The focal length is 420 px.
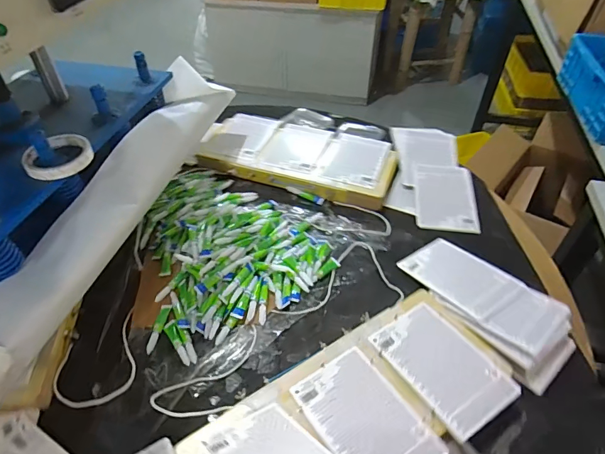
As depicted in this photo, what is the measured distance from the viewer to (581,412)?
561 millimetres

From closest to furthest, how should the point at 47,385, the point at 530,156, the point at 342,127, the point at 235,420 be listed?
the point at 235,420 < the point at 47,385 < the point at 342,127 < the point at 530,156

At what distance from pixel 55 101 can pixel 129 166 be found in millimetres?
197

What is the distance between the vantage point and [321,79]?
2.560 metres

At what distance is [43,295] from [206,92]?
1.641 ft

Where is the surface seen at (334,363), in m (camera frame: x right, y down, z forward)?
(0.043, 0.187, 0.572)

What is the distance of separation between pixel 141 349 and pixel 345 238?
1.319ft

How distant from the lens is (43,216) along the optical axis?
0.547 m

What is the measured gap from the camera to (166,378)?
0.588 meters

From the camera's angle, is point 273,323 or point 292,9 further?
point 292,9

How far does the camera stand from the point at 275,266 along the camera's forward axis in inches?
28.00

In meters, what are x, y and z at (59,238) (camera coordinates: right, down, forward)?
(-0.334, 0.016, 0.551)

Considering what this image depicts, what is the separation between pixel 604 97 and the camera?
985 mm

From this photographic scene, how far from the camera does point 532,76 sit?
228.1 cm

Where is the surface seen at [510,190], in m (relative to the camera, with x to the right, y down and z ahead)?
(0.759, -0.135, 1.571)

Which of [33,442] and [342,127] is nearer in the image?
[33,442]

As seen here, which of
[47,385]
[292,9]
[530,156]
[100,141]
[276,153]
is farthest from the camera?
[292,9]

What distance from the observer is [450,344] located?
600mm

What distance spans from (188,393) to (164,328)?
11.4 centimetres

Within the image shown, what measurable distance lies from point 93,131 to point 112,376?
14.78 inches

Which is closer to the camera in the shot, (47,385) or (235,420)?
(235,420)

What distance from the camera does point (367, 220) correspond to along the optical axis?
2.696 feet

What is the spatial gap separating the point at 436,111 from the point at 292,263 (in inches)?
84.71
